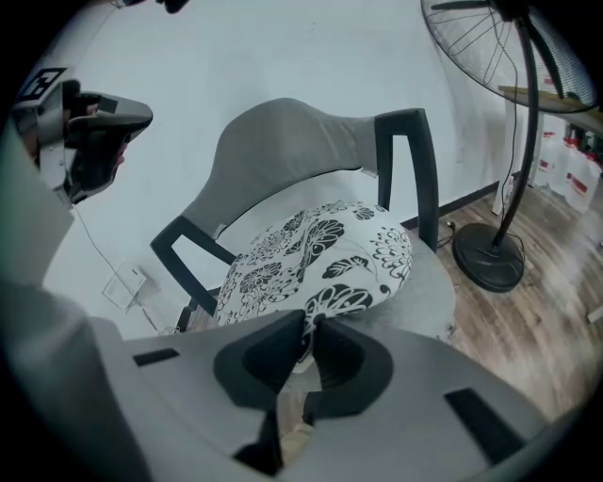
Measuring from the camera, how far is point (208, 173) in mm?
489

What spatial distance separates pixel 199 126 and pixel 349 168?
56.8cm

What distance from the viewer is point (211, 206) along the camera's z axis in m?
0.349

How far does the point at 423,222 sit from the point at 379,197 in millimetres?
147

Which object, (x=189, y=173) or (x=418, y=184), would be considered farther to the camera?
(x=189, y=173)

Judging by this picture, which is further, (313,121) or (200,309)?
(200,309)

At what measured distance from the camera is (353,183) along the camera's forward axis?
573 mm

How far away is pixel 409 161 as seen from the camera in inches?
19.87

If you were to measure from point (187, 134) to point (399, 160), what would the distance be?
87.5 centimetres

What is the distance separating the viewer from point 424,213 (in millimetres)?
184

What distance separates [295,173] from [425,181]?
0.347 metres

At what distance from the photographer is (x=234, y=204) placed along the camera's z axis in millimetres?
396

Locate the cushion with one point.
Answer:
(320, 249)

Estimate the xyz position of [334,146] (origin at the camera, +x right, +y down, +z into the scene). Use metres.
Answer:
(0.076, -0.238, 0.321)

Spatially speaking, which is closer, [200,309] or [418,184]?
[418,184]

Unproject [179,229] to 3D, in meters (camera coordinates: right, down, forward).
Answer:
(-0.301, -0.025, 0.276)

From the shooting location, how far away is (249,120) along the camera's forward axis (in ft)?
1.106

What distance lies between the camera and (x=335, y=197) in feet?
1.993
